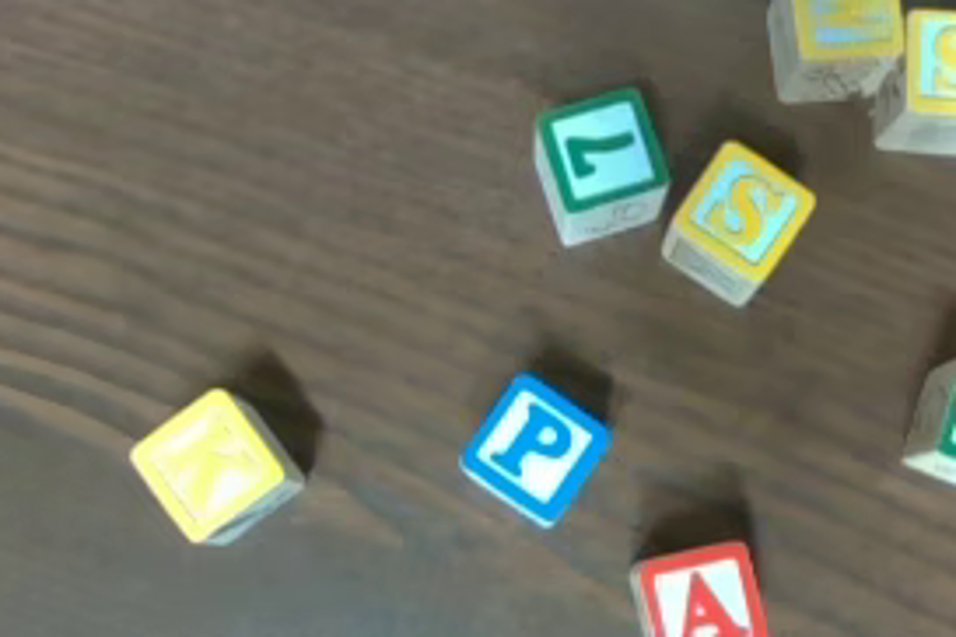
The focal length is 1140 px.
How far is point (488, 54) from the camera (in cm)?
34.1
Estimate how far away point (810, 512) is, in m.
0.334
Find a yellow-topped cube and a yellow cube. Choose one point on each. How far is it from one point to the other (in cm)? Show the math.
Yellow-topped cube: pixel (831, 19), depth ~ 31.5 cm
Yellow cube: pixel (215, 470), depth ~ 29.7 cm
Gap in the image plane ~ 20.7 cm
Depth gap = 31.5 - 29.7 = 1.8 cm
Total distance = sqrt(gap in the image plane**2 + depth gap**2) = sqrt(20.7**2 + 1.8**2) = 20.8 cm
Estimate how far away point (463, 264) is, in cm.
33.6
